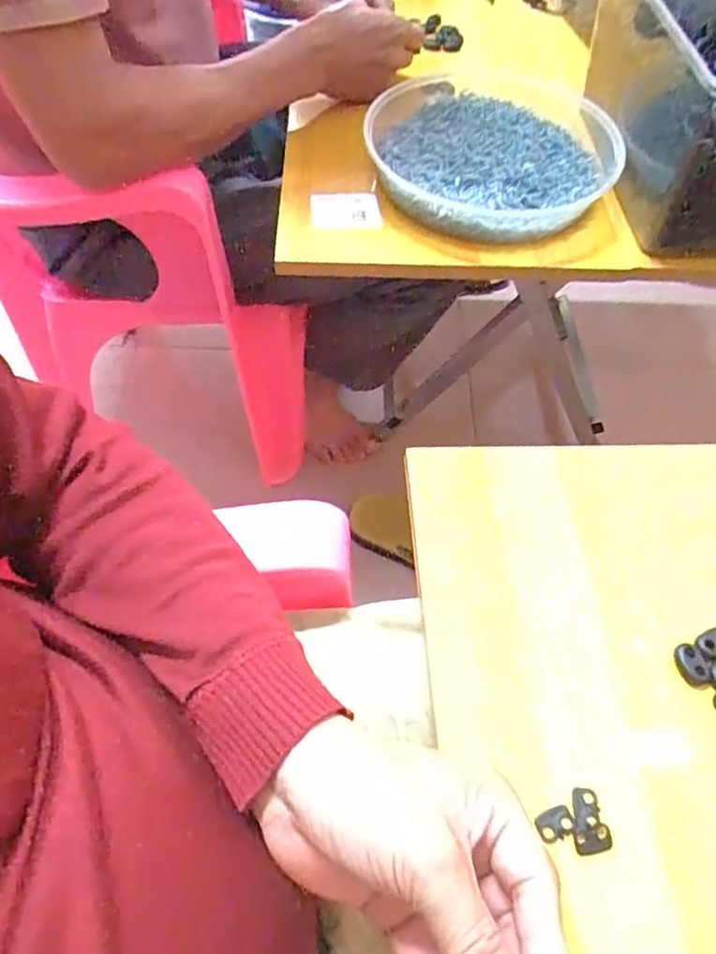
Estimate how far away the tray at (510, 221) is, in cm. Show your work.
Edges: (368, 156), (626, 162)
True size ≈ 24.0 cm
Apparent size = √((626 - 368)² + (162 - 156)²) = 258 px
Focal length ≈ 630 px
Depth = focal length × true size / apparent size = 630 × 24.0 / 258 = 58.6 cm
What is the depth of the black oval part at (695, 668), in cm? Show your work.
Edges: (694, 644), (694, 688)
True size ≈ 2.3 cm
Apparent size = 688 - 644 = 44 px
Depth = focal length × true size / apparent size = 630 × 2.3 / 44 = 32.9 cm
